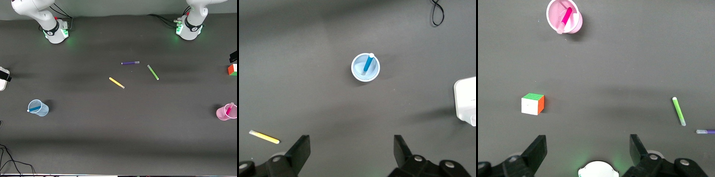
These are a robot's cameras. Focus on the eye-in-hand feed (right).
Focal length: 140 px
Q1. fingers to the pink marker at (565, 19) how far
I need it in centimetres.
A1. 37.3

